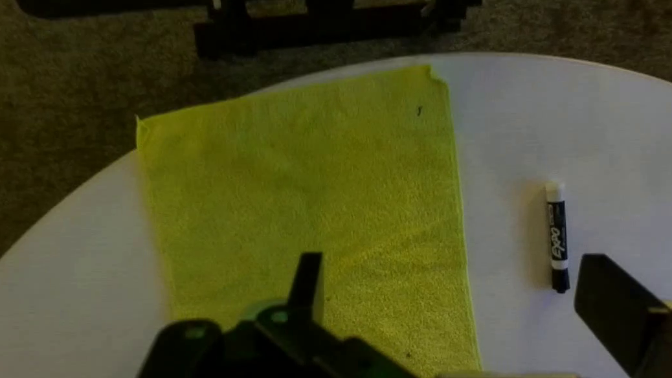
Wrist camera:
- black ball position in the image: Not in frame
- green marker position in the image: Green marker not visible
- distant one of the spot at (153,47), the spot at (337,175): The spot at (153,47)
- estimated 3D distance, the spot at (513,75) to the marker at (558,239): 18 cm
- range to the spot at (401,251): 50 cm
